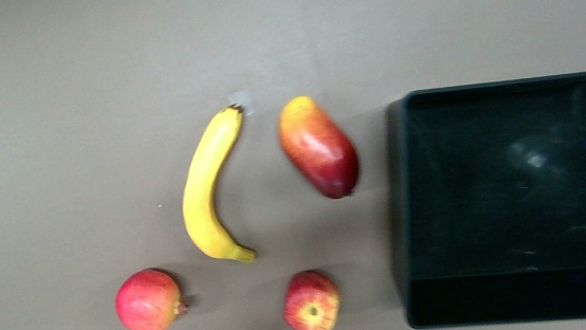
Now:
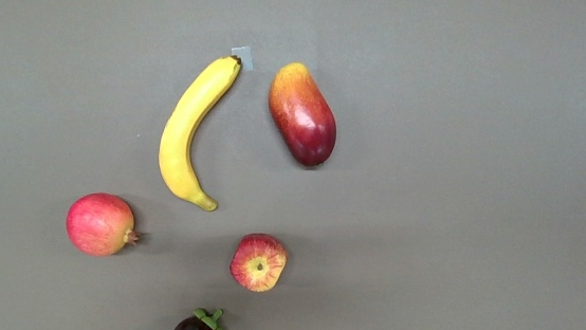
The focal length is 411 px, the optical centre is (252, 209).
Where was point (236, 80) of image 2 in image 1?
[242, 128]
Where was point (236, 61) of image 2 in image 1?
[237, 111]
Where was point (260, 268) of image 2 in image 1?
[314, 313]
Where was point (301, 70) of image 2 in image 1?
[306, 104]
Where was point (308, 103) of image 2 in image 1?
[321, 138]
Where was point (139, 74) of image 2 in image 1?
[143, 146]
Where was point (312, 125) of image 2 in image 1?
[331, 158]
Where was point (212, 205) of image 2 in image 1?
[250, 257]
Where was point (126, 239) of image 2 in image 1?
[176, 312]
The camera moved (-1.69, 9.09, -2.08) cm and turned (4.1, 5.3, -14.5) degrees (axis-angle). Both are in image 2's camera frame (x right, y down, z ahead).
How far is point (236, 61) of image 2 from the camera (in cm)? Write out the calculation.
Same point in image 1: (237, 111)
Lens distortion: small
With the camera's turn undone = (237, 111) rotated by (-4.1, -5.3, 14.5) degrees = (221, 136)
Disparity in y = 136 - 61 = 75 px
Pixels from centre = 136 - 209 = -73 px
Depth = (focal length · move down - pixels from centre · move ahead) / disparity = (411 · 9.09 - (-73) · (-2.08)) / 75 = (3735.99 - 151.84) / 75 = 3584.15 / 75 = 47.8 cm
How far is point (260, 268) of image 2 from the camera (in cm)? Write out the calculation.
Same point in image 1: (314, 313)
Lens distortion: small
With the camera's turn undone = (314, 313) rotated by (-4.1, -5.3, 14.5) degrees = (245, 352)
Disparity in y = 352 - 268 = 84 px
Pixels from centre = 352 - 209 = 143 px
Depth = (focal length · move down - pixels from centre · move ahead) / disparity = (411 · 9.09 - 143 · (-2.08)) / 84 = (3735.99 - (-297.44)) / 84 = 4033.43 / 84 = 48.0 cm
